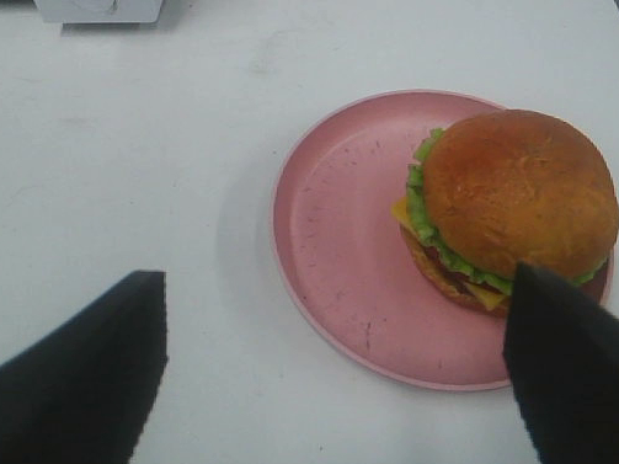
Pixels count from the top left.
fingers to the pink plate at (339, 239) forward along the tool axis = 25 cm.
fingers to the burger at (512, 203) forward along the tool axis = 18 cm.
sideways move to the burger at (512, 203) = Right: 9 cm.
